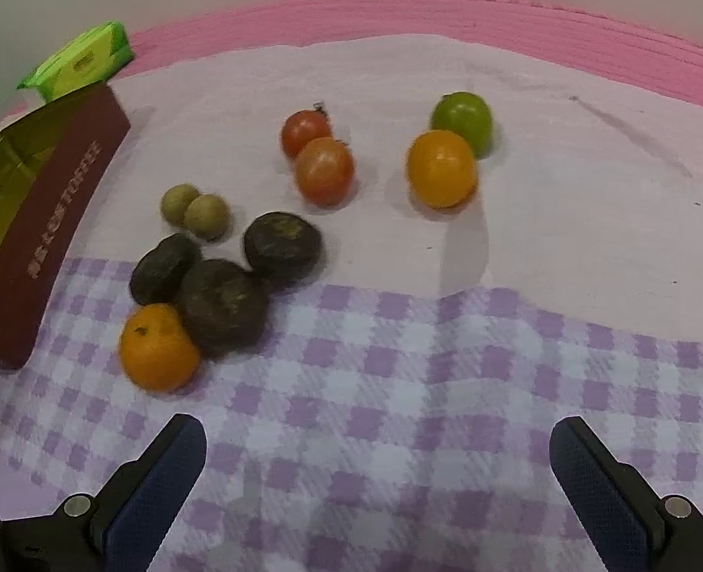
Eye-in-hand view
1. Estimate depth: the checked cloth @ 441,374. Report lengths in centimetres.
15.4 centimetres
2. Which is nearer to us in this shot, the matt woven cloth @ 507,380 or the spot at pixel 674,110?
the matt woven cloth @ 507,380
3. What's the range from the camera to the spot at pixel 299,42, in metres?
0.333 metres
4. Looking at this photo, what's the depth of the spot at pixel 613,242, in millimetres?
175 millimetres
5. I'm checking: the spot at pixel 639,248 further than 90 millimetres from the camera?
yes
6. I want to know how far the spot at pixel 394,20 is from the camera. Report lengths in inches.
13.2 inches
